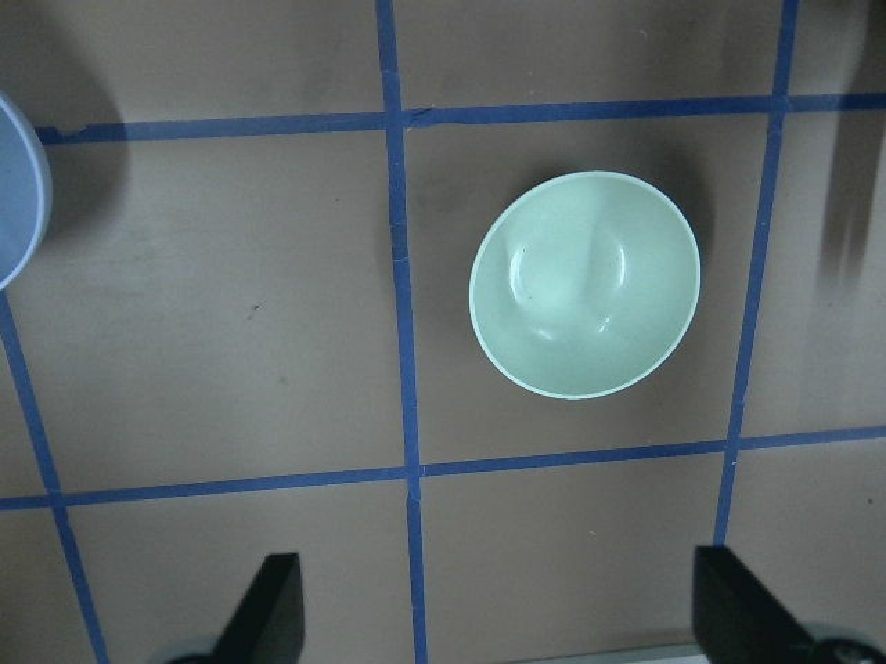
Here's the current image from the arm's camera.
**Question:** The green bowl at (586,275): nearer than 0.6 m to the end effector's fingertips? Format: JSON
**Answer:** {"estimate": true}

